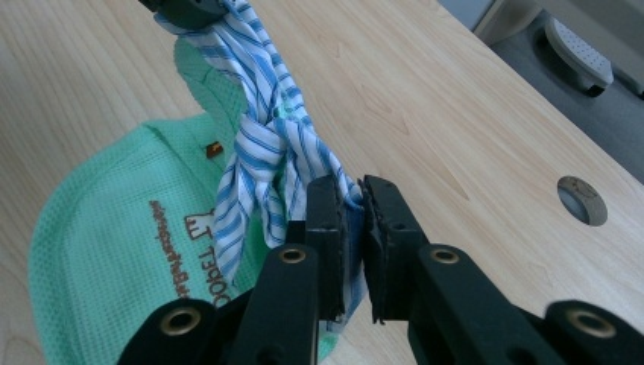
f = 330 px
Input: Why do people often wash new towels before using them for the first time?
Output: Washing removes loose lint and leftover finishing chemicals, which helps the towels absorb water better.
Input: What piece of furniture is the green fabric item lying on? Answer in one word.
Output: Table
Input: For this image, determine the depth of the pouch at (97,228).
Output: about 18.5 centimetres
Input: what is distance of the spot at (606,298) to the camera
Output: about 24.4 centimetres
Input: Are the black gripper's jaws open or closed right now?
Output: Closed, or nearly so
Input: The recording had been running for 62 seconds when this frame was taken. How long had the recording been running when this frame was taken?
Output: 62 seconds
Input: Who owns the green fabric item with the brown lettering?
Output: Can't tell from the photo
